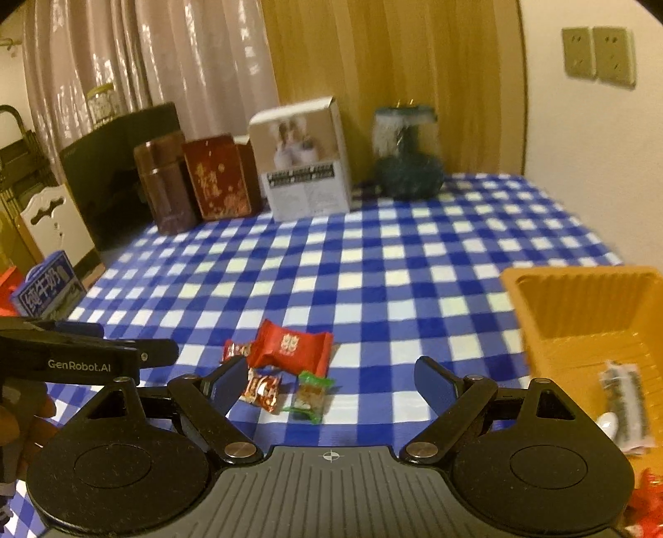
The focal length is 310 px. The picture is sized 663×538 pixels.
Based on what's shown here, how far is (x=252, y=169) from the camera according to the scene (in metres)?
0.53

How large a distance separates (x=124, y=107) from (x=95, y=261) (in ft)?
2.67

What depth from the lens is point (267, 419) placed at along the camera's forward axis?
0.23m

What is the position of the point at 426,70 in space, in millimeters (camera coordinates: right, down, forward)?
(181, -399, 454)

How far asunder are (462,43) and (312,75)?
0.30 metres

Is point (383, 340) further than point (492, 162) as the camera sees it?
No

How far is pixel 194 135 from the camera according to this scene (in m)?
1.32

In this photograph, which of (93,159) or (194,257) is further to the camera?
(93,159)

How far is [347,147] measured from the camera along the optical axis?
0.56 meters

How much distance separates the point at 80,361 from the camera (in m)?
0.11

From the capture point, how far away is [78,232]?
1.14 meters

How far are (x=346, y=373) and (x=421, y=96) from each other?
513mm

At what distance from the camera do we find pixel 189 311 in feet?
1.17

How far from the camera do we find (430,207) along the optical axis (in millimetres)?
478

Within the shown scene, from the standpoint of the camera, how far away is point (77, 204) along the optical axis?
0.74 metres

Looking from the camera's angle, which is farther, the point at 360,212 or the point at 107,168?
the point at 107,168

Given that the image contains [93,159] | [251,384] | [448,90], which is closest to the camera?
[251,384]

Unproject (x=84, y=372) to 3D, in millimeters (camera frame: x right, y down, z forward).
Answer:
(-116, 41, 110)

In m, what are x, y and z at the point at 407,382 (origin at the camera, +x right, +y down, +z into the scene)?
(0.064, 0.078, 0.237)

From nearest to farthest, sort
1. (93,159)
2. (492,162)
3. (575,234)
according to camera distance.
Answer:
1. (575,234)
2. (492,162)
3. (93,159)

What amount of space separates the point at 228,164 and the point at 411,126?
30.9 centimetres

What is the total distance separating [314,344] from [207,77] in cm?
145.6

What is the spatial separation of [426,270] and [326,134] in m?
0.25
